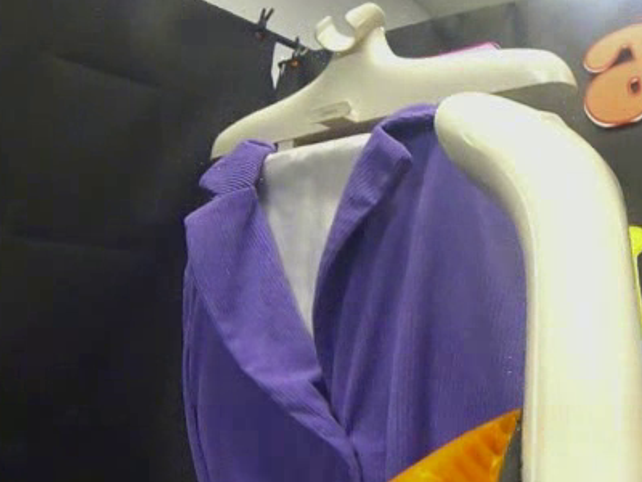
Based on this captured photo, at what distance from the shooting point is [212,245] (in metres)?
0.41

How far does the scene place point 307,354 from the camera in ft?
1.24

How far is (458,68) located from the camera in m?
0.39

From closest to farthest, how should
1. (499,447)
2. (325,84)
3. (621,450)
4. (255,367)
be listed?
(621,450), (499,447), (255,367), (325,84)

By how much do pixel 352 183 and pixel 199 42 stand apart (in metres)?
1.00

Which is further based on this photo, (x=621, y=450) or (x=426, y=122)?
(x=426, y=122)

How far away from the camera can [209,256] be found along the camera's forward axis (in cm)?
40.8

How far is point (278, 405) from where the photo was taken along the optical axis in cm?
38.2

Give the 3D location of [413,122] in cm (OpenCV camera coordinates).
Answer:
(6.3, -9.5, 36.0)

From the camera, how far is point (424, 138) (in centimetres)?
35.8

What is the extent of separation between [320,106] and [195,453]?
38.6 centimetres

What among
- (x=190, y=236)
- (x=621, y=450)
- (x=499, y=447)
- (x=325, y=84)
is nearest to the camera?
(x=621, y=450)

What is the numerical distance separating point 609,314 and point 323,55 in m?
1.27

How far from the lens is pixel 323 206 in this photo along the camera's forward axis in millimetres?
418

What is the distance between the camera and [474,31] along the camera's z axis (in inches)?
40.25

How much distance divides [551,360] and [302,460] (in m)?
0.31

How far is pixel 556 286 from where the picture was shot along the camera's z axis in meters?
0.12

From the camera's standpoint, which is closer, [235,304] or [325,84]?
[235,304]

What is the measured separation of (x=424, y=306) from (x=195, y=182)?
851mm

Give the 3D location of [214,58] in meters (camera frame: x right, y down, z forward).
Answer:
(-0.294, -0.466, 1.199)

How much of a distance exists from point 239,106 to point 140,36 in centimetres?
31.9

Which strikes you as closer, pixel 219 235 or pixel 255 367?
pixel 255 367

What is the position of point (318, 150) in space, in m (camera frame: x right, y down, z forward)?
(-0.004, -0.082, 0.427)
